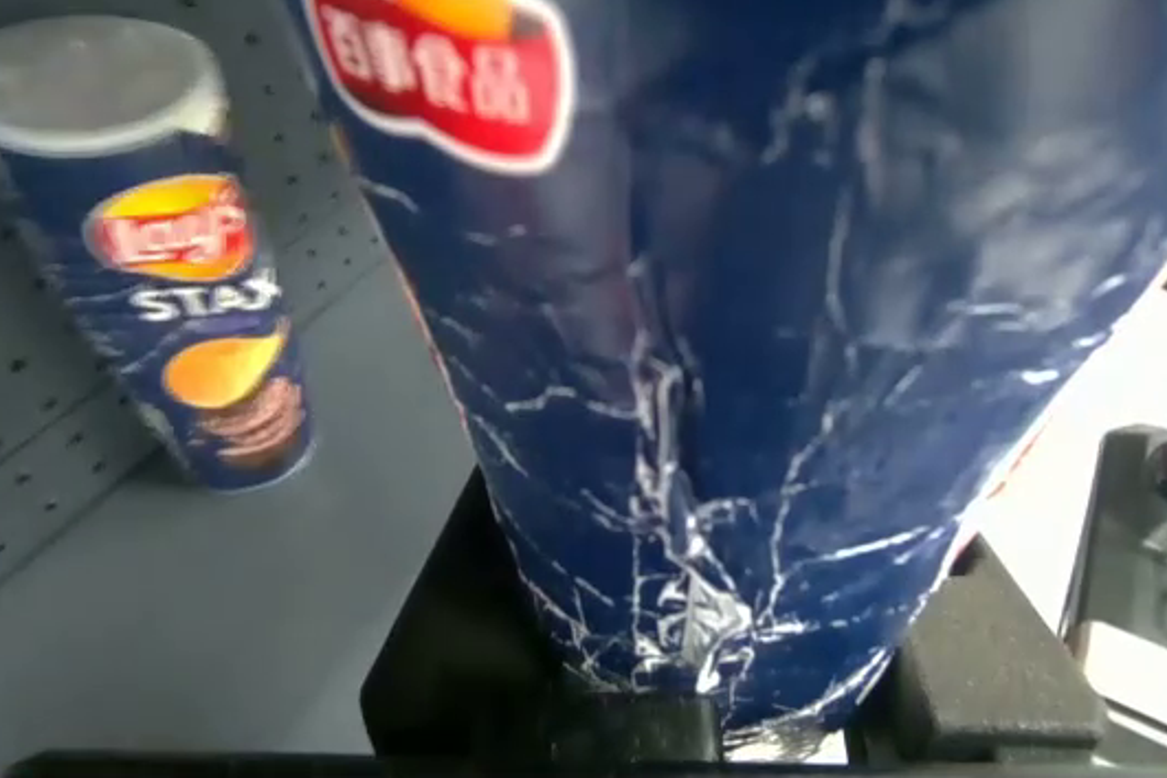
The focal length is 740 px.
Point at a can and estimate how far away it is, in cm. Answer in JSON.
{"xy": [82, 97], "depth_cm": 22.0}
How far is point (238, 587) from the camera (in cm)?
33.4
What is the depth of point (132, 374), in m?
0.295
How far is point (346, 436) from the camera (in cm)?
39.7
